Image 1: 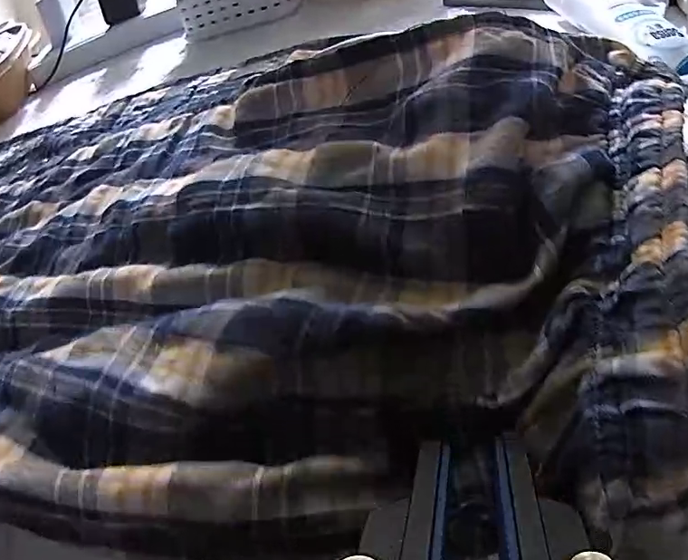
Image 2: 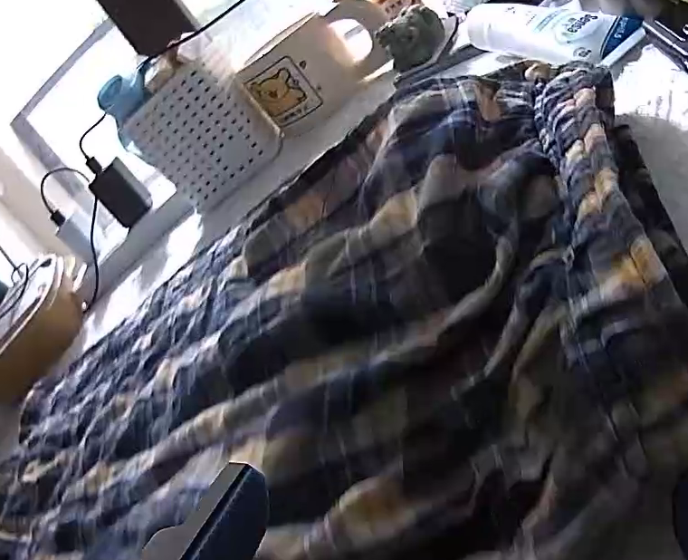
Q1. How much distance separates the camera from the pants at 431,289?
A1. about 15.1cm

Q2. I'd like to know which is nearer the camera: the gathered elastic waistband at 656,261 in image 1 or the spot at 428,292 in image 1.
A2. the gathered elastic waistband at 656,261 in image 1

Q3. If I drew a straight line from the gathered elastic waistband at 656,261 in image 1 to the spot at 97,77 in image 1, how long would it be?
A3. about 46.9cm

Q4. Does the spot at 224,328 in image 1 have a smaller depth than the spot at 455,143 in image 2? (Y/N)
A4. Y

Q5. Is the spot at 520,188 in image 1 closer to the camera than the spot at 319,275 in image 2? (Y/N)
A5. Y

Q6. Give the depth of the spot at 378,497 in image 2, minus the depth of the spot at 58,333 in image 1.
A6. -4.5cm

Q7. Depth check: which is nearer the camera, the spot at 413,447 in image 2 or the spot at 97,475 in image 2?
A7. the spot at 413,447 in image 2

